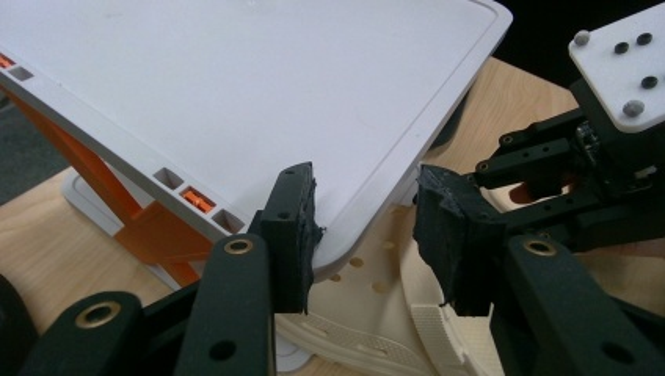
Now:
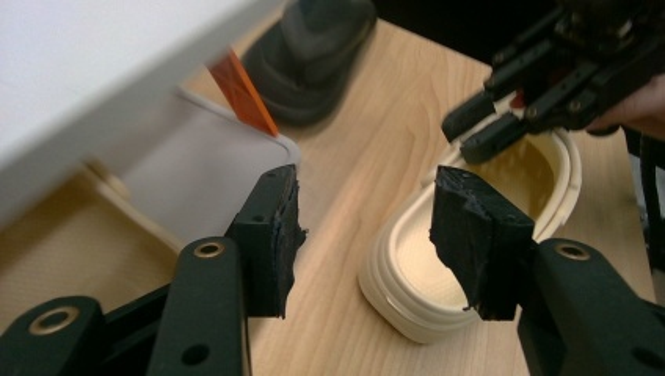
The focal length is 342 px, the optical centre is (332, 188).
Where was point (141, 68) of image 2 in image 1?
[436, 124]
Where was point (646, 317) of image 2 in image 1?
on the gripper
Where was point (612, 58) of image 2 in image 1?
moved
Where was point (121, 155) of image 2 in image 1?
hidden
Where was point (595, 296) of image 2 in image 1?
on the gripper
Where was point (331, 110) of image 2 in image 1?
[449, 136]
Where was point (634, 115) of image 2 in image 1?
moved
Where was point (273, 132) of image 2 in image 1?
hidden
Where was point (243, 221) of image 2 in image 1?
on the gripper
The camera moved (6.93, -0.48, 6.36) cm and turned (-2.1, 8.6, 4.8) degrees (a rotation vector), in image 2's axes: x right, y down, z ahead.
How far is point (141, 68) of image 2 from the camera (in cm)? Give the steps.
Same point in image 1: (436, 124)
Lens distortion: small
Corrected for the turn = (436, 124) rotated by (2.1, -8.6, -4.8) degrees = (377, 107)
Disparity in x = 377 - 141 = 236 px
Pixels from centre = 377 - 332 = 45 px
Depth = (focal length × move right - pixels from centre × move ahead) / disparity = (342 × 6.93 - 45 × 6.36) / 236 = (2370.06 - 286.2) / 236 = 2083.86 / 236 = 8.8 cm
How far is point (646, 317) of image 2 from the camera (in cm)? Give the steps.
Same point in image 1: it moves with the camera, so can't triangulate
Depth ≈ 5.3 cm
